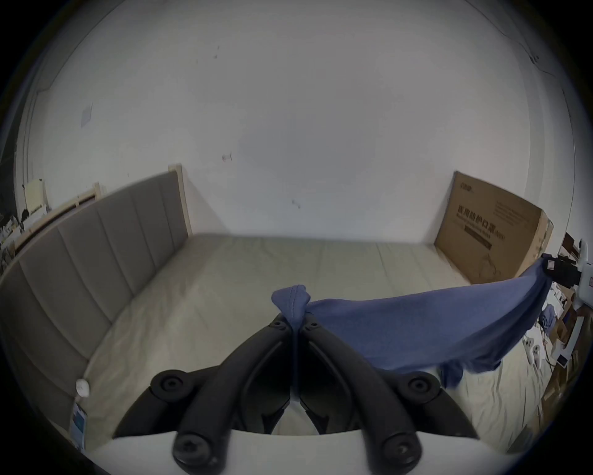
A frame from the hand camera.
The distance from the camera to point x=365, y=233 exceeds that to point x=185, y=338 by 551 mm.
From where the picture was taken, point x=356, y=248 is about 817 mm away.
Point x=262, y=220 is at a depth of 869 mm.
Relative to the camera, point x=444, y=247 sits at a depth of 832 mm.
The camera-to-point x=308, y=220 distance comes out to 867 mm.
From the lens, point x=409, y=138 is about 652 mm away.
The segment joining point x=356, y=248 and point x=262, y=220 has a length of 487 mm.
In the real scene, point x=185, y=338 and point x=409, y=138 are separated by 1160 mm, point to point.
